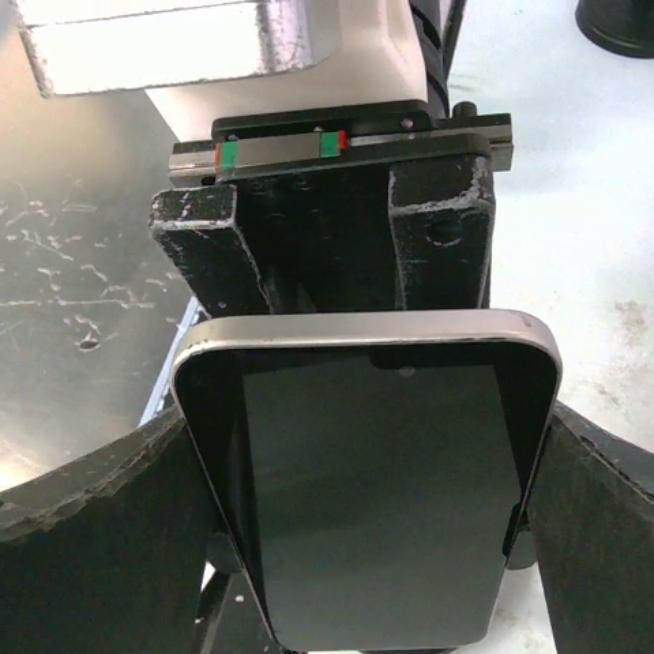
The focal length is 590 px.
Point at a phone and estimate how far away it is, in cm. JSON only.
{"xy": [365, 414], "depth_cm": 10.9}
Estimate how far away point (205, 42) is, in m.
0.077
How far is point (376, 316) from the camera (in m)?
0.102
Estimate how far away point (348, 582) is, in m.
0.150
